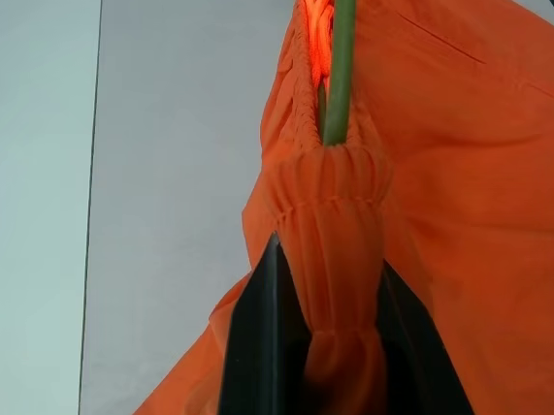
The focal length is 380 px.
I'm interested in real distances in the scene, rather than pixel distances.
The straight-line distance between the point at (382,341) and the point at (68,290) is 11 inches.
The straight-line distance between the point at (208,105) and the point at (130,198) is 4 inches.
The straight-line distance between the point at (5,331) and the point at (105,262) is 4 inches.
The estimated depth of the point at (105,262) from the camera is 11 inches.
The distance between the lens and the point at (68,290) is 11 inches.
